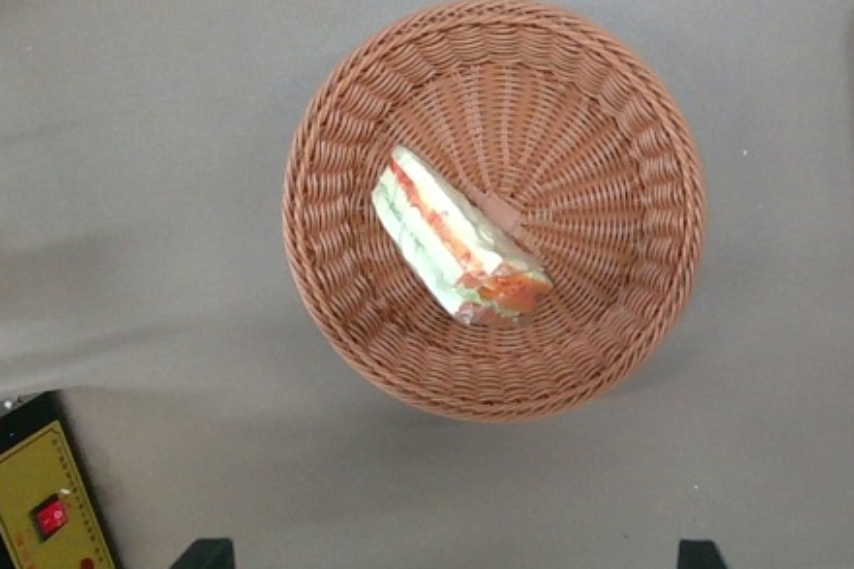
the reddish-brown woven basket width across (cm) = 28.9
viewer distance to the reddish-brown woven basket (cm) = 54.4
